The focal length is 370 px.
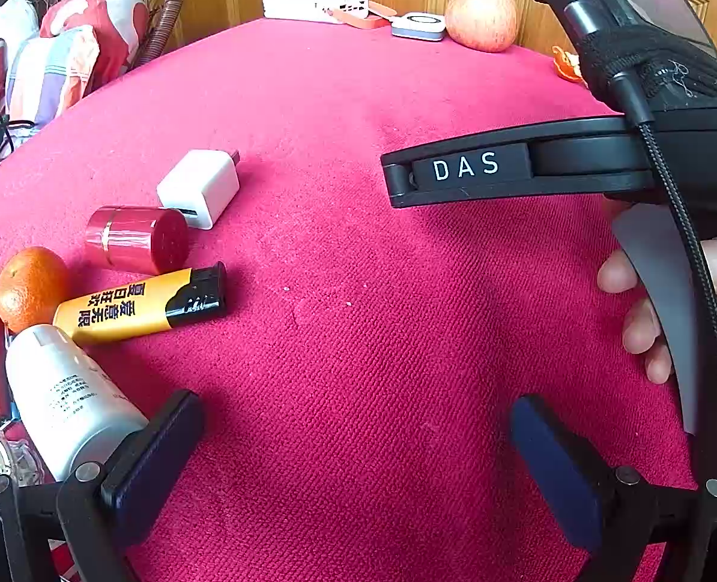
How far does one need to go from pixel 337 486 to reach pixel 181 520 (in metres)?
0.05

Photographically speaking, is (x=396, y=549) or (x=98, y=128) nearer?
(x=396, y=549)

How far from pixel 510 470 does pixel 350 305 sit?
0.08 metres

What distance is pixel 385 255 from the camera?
0.15m

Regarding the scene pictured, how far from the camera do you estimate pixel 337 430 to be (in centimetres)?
10.6

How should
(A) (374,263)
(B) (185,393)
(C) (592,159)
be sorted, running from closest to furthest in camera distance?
(C) (592,159)
(B) (185,393)
(A) (374,263)

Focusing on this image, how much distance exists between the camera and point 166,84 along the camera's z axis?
0.27 meters

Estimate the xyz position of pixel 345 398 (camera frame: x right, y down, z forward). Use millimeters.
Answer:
(-4, 33, 112)

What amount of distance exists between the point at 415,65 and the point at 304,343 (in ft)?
0.90

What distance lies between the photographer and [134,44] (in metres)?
0.30

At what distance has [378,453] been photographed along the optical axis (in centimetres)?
10.1

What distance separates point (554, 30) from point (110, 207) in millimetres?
473

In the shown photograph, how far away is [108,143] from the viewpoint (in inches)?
8.44

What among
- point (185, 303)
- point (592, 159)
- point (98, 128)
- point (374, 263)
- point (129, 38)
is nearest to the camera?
point (592, 159)

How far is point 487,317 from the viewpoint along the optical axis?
129mm

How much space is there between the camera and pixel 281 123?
212 mm

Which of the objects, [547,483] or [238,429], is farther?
[238,429]

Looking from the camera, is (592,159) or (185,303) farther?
(185,303)

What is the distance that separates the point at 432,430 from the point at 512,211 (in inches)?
4.41

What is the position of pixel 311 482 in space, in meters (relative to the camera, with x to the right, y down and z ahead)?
(-0.013, 0.055, 0.096)

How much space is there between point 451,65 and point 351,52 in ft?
0.31

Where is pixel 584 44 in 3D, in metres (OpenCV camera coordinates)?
(0.057, -0.062, 0.065)

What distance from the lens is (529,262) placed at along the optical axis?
0.477ft
